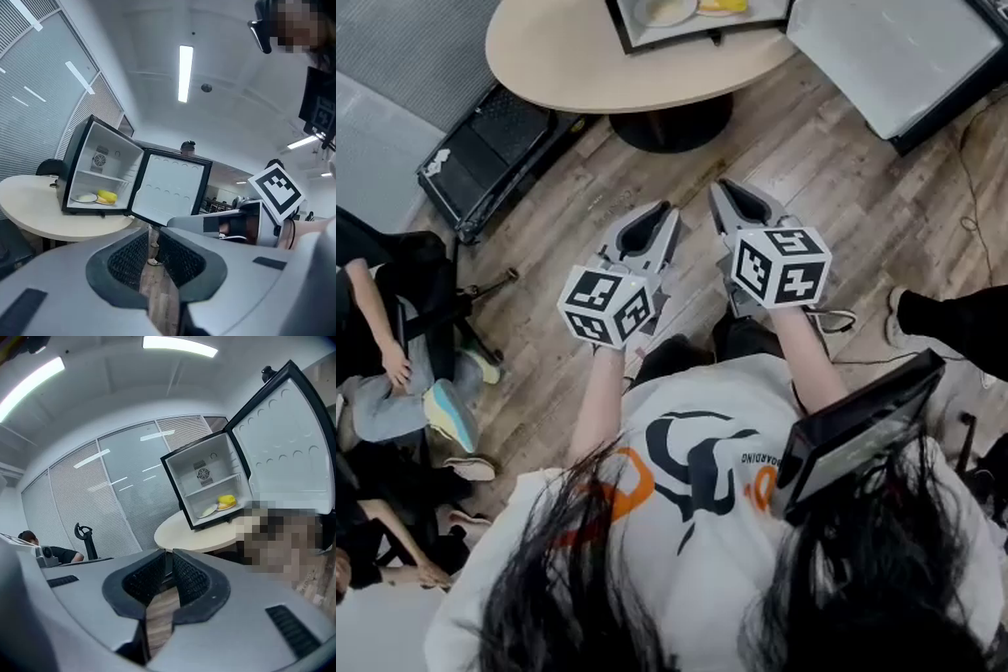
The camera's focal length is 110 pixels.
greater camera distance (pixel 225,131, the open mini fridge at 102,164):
pixel 225,131
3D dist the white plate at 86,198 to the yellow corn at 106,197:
12 cm
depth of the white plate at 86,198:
47 cm
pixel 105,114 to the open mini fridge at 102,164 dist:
163 cm
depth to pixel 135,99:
265 cm
